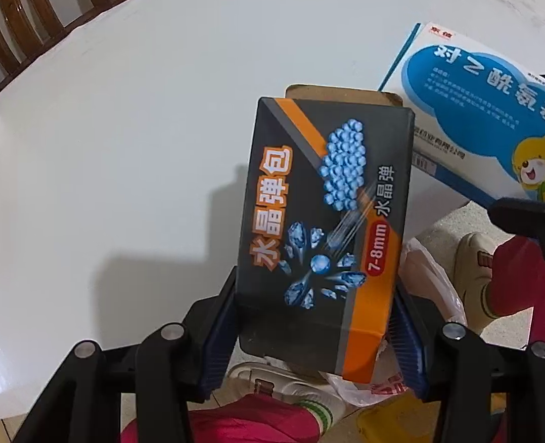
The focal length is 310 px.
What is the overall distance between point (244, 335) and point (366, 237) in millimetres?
51

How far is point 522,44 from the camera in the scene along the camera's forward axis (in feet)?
0.655

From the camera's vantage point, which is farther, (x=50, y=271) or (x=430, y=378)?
(x=50, y=271)

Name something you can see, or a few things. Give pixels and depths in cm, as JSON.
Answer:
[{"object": "plastic bag liner", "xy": [426, 288], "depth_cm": 45.3}, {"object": "white table", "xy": [139, 81], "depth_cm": 25.9}]

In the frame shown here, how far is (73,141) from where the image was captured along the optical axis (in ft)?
0.816

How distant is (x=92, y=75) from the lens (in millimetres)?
283

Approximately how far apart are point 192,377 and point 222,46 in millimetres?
274

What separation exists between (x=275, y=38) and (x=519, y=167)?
0.777 feet

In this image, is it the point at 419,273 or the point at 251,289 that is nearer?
the point at 251,289

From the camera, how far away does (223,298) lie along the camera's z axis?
95 mm

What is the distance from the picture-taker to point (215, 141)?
0.705 feet

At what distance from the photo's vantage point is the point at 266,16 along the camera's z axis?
26.1 centimetres

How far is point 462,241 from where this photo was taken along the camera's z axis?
24.87 inches

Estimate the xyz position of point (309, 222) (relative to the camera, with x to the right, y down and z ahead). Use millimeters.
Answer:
(10, 0, 87)

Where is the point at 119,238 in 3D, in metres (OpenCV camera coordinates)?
(-0.110, 0.014, 0.203)

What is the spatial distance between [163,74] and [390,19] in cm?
22.3

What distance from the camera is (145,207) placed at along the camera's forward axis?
20.7 cm

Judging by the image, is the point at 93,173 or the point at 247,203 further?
the point at 93,173
